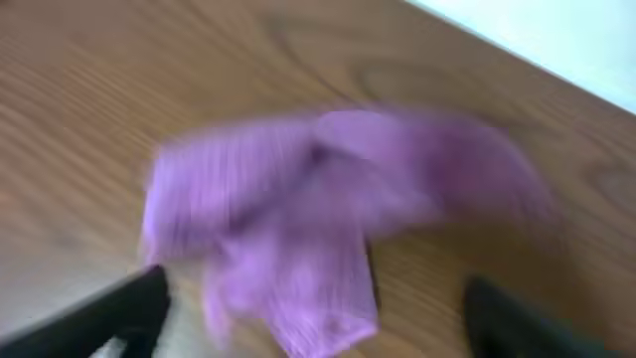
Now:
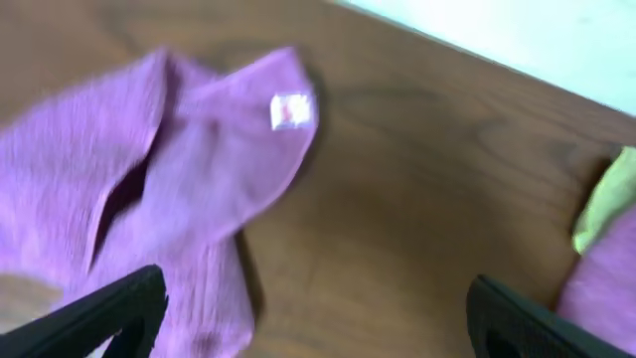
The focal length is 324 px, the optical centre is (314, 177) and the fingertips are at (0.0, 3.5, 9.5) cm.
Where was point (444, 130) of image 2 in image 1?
[561, 169]
